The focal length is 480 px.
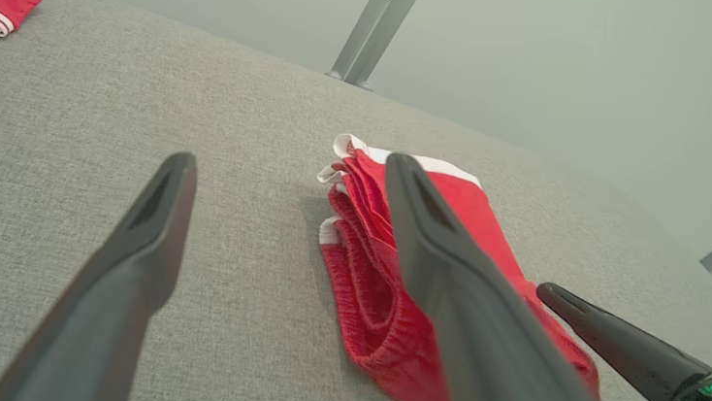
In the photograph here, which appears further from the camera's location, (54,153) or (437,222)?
(54,153)

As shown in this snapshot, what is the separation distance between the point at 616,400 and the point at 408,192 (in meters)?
0.344

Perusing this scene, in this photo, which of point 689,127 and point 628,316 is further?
point 689,127

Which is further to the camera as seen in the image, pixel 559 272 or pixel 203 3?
pixel 203 3

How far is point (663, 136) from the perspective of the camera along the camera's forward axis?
1.084 m

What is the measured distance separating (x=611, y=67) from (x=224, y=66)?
0.820 meters

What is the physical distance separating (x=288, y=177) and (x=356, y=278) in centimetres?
9.8

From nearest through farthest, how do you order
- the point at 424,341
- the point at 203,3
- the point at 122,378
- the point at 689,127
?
the point at 122,378, the point at 424,341, the point at 203,3, the point at 689,127

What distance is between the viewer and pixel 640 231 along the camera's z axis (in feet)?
2.063

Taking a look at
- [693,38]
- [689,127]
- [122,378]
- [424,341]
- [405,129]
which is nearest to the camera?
[122,378]

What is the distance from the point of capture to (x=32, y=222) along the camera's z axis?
0.720 feet

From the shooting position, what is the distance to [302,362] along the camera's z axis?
0.839 ft

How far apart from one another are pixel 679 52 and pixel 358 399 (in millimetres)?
997

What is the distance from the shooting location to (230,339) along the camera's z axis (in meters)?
0.241

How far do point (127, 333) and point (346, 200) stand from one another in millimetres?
231

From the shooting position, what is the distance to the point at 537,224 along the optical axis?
0.486 metres

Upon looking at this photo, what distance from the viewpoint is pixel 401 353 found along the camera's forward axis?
0.815 ft

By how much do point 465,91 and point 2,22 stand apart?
81.1 centimetres

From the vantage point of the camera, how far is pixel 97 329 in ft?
0.202

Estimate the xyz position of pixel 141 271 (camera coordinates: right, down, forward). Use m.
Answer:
(-0.033, 0.011, 0.070)

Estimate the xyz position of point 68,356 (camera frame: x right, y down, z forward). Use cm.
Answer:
(-3.6, 2.0, 5.7)

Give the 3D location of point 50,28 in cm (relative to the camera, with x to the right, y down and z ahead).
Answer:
(-23.9, -13.5, 32.7)

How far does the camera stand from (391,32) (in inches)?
33.10
